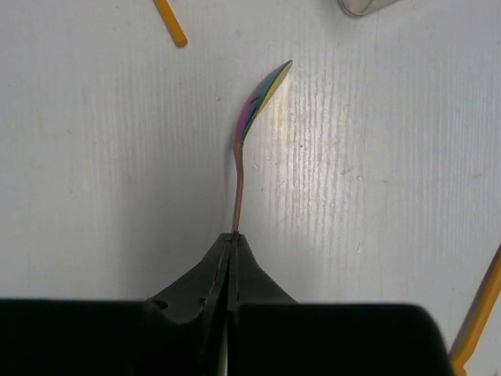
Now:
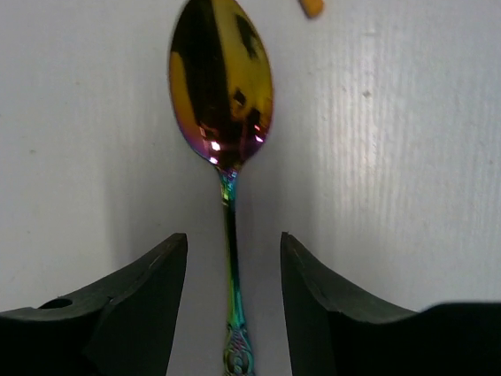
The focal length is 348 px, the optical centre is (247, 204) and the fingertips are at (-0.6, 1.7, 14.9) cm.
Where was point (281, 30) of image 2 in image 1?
[160, 54]
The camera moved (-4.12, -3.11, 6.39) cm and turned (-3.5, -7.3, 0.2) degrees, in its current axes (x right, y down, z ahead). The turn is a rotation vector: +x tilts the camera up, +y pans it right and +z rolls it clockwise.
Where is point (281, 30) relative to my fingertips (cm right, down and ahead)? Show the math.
Same point in image 1: (160, 54)
Lens distortion: small
Without the rotation = (160, 54) rotated by (3.5, 7.3, -0.2) degrees = (204, 32)
Shift in x = 204 − 281 = -77 px
Pixels from centre = 204 − 247 = -43 px
Depth = (focal length × move right − pixels from centre × move ahead) ÷ shift = (348 × (-4.12) − (-43) × 6.39) ÷ (-77) = (-1433.76 − (-274.77)) ÷ (-77) = -1158.99 ÷ (-77) = 15.1 cm
Right of the camera = (x − centre x) × depth ÷ focal length = (281 − 247) × 15.1 ÷ 348 = 1.5 cm
Down from the camera = (y − centre y) × depth ÷ focal length = (30 − 204) × 15.1 ÷ 348 = -7.5 cm
Offset = (right, down, depth) − fingertips = (1.5, -7.5, 15.1) − (-0.6, 1.7, 14.9) = (2.1, -9.2, 0.2) cm
If I closed now, would that point be between the fingertips? no
